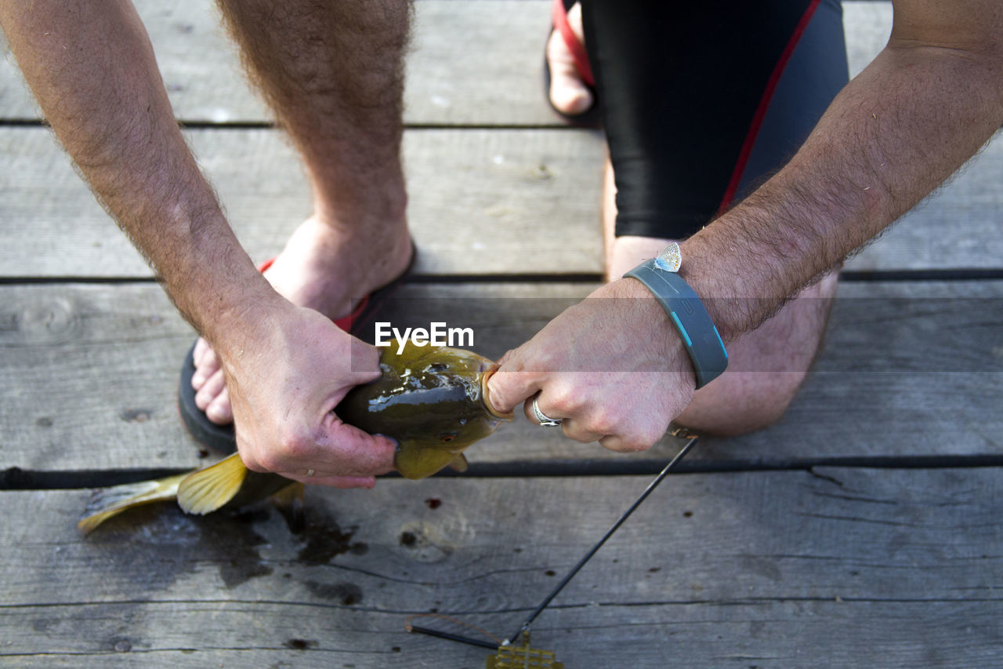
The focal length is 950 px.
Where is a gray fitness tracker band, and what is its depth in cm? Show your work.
Position in the image: (686, 318)
Edge pixels: (648, 260), (720, 374)
Span in the image = sqrt((720 - 648)^2 + (374 - 260)^2) = 135 px
Physical span: about 9.9 cm
Depth = focal length * physical span / span in the image = 950 * 9.9 / 135 = 69.7 cm
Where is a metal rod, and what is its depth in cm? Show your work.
Position in the image: (605, 537)
Edge pixels: (508, 642), (695, 437)
Span in the image = sqrt((695 - 508)^2 + (642 - 437)^2) = 277 px
Physical span: about 22.8 cm
Depth = focal length * physical span / span in the image = 950 * 22.8 / 277 = 78.2 cm
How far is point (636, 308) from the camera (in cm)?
69.9
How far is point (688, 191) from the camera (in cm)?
94.5
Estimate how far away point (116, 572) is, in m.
0.863
